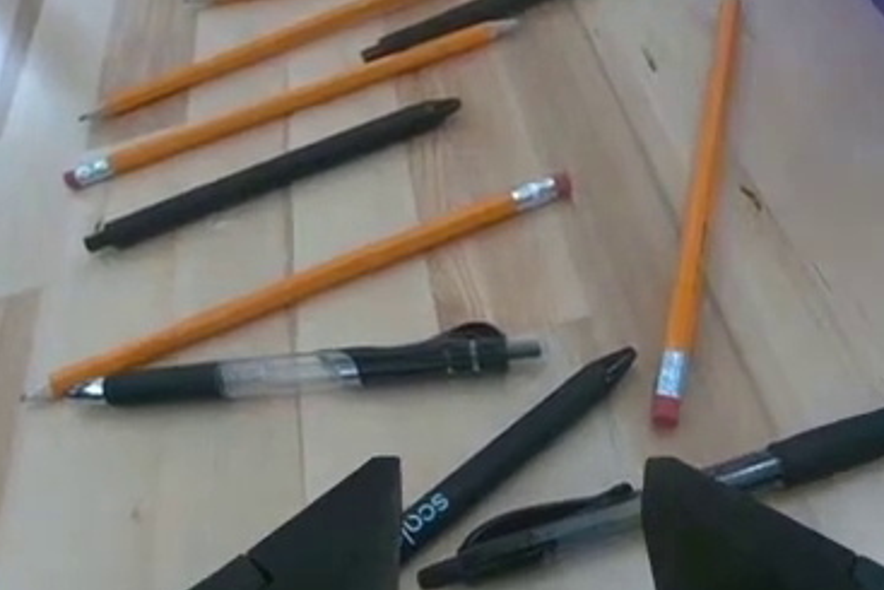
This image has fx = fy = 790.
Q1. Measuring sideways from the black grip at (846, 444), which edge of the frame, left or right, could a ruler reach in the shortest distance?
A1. Right.

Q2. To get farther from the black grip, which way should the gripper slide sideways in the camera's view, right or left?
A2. Left.

